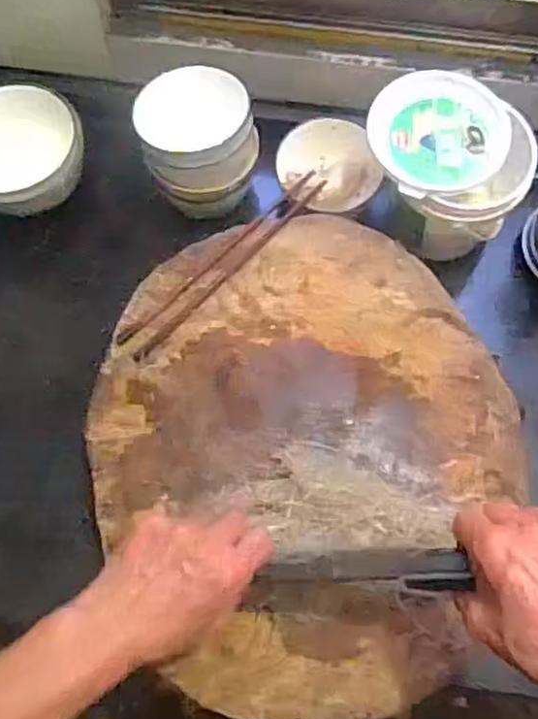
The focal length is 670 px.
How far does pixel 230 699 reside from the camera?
51.6 centimetres

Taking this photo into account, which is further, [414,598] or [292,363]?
[292,363]

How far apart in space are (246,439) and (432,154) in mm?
302

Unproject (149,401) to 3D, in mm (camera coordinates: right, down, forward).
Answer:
(-103, 37, 586)

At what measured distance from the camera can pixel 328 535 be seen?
0.52 m

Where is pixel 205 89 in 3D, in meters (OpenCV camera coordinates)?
(-0.058, -0.250, 0.627)

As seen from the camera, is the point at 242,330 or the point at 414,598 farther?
the point at 242,330

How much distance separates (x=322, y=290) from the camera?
609 millimetres

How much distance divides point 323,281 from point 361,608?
0.28 metres

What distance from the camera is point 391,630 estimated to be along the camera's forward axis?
0.52 meters

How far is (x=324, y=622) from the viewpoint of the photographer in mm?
527

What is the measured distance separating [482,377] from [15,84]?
20.96 inches

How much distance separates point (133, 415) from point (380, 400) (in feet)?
0.70

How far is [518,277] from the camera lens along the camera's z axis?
0.71 m

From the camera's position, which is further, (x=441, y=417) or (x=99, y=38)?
(x=99, y=38)

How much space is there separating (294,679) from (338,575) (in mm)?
85

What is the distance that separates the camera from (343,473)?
55.2 centimetres

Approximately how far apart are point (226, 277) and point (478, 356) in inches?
9.27

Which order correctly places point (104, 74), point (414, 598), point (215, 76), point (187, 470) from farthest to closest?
point (104, 74), point (215, 76), point (187, 470), point (414, 598)

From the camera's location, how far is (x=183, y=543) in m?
0.42

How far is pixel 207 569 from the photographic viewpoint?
0.41 meters

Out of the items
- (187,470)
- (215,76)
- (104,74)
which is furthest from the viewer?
(104,74)

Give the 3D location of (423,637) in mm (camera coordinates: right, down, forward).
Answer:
(118, 212, 510)
